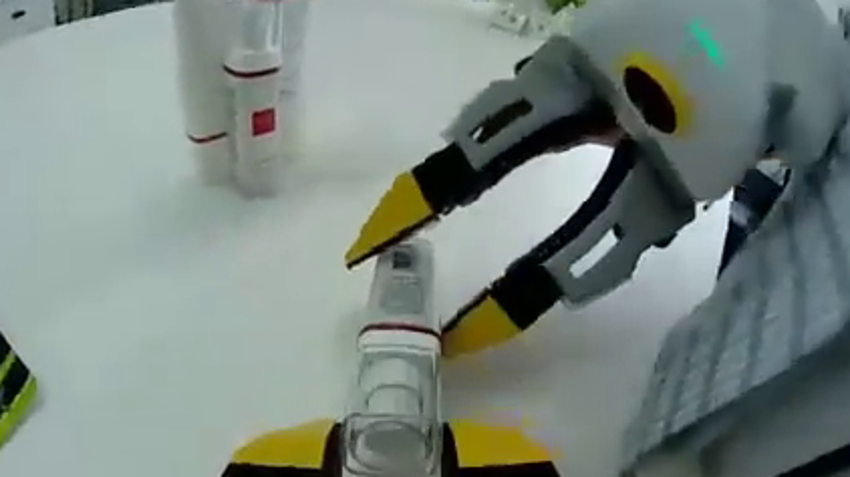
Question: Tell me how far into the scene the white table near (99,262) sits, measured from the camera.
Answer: It's roughly 19.3 centimetres from the lens.

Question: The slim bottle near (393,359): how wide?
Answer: I'd say 2.6 centimetres.

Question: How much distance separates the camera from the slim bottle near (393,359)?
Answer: Roughly 12.0 centimetres from the viewpoint.

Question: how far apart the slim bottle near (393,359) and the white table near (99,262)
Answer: Somewhere around 17.1 centimetres.

